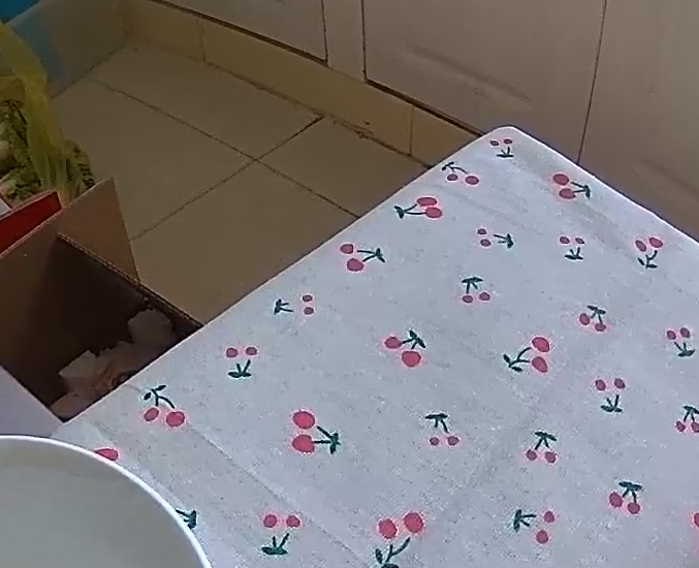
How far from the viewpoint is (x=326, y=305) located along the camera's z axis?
0.858ft

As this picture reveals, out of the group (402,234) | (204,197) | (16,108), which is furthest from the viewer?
(204,197)

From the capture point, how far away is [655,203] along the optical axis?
3.118 ft

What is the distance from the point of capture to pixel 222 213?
116.5cm

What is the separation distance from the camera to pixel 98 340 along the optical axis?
2.301 feet

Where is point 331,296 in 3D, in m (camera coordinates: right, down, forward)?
(-0.006, 0.004, 0.264)

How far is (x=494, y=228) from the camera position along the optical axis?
0.29 metres

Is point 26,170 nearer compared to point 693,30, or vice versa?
point 693,30

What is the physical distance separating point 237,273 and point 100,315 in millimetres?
402

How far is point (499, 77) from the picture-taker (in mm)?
1027

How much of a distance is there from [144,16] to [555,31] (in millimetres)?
900

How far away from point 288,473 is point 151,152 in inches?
44.80

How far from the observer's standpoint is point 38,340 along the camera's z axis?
2.089 ft

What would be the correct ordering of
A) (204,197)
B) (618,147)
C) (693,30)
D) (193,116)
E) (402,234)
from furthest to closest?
(193,116)
(204,197)
(618,147)
(693,30)
(402,234)

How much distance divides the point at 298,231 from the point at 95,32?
0.67 m

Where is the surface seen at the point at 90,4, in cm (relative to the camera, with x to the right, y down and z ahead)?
(-47.2, -57.1, 139.9)

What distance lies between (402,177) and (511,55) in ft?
0.99

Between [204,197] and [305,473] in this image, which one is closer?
[305,473]

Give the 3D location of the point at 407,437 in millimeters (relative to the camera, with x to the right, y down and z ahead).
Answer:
(18, 45, 227)

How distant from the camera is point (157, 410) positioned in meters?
0.23

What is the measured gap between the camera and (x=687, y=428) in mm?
233

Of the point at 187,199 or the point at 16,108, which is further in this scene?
the point at 187,199

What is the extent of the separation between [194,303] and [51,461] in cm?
91.0
